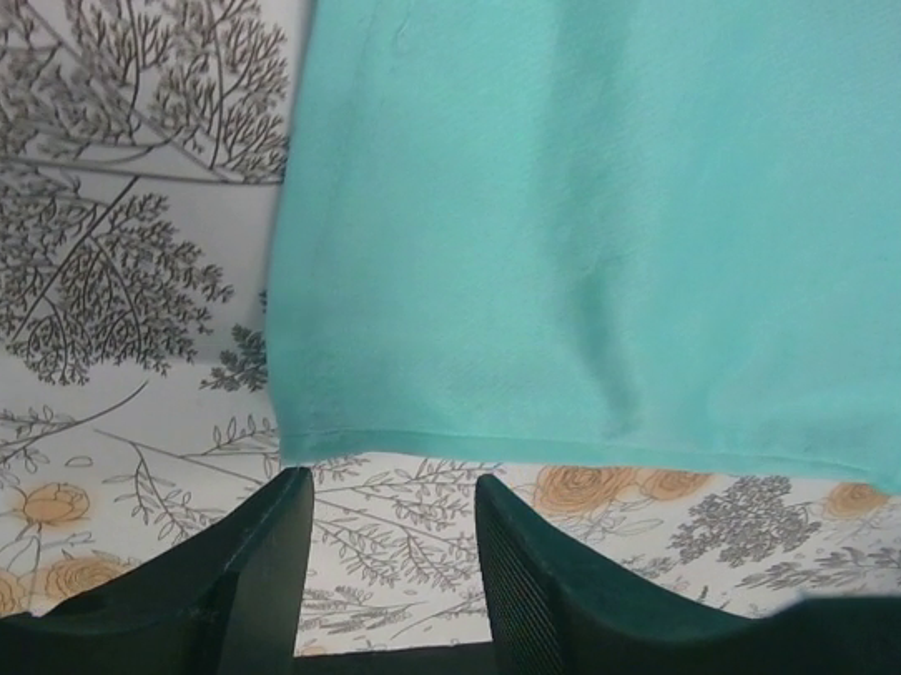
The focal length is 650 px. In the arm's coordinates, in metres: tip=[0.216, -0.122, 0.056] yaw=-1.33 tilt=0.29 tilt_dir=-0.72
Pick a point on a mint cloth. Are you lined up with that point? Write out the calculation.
Mint cloth: pixel (590, 231)
Going straight down, the gripper lands at: (357, 384)
Offset right in the image ~ 0.061 m
Offset up in the image ~ 0.038 m
Image right, in the arm's axes = (cos(yaw), sin(yaw)) = (cos(-1.33), sin(-1.33)) = (0.238, -0.971)
Image up, in the arm's axes = (-sin(yaw), cos(yaw)) = (0.971, 0.238)
Move = offset right * image right + offset up * image up = 0.061 * (0.238, -0.971) + 0.038 * (0.971, 0.238) = (0.051, -0.050) m
New position = tip + move = (0.216, -0.122) + (0.051, -0.050) = (0.267, -0.172) m
Length of the move = sqrt(0.051**2 + (-0.050)**2) = 0.071 m
Lined up (within 0.02 m)? 0.071 >= 0.02, so no
